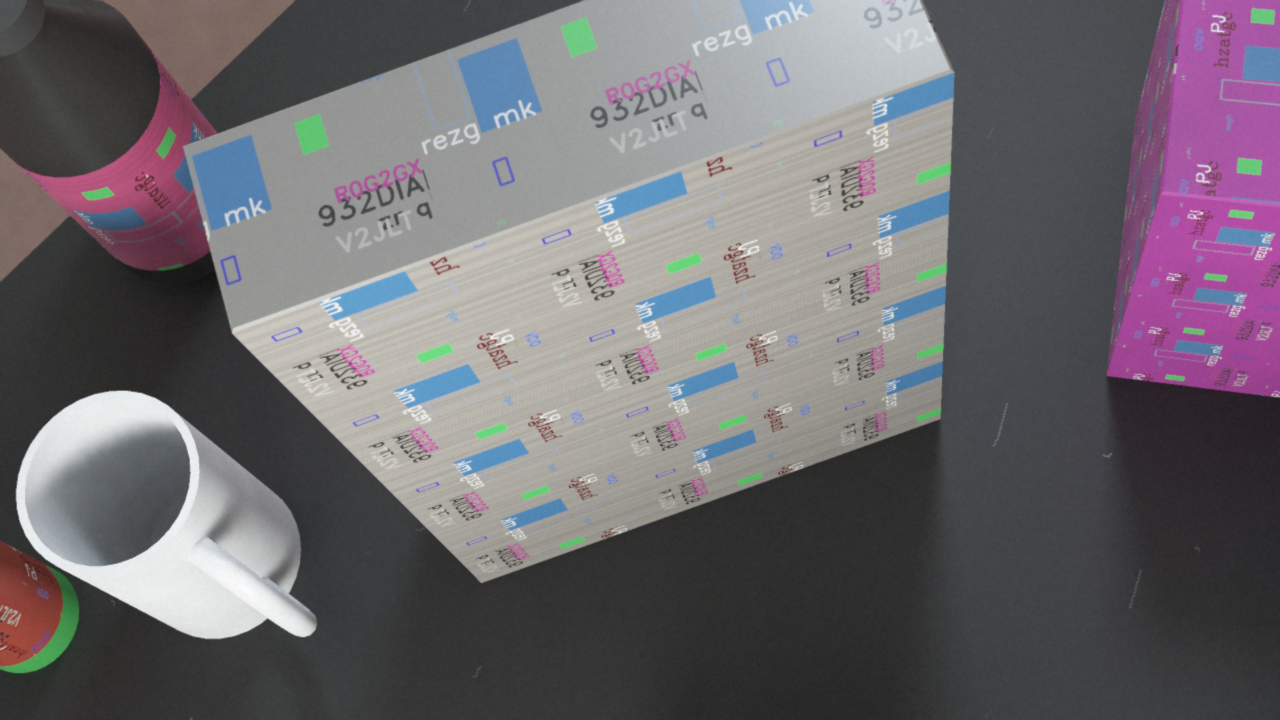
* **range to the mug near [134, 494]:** 71.4 centimeters
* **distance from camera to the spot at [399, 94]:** 47.1 centimeters
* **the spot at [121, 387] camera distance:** 76.7 centimeters
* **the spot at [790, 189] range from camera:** 48.3 centimeters
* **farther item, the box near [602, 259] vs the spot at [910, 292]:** The spot at [910, 292]
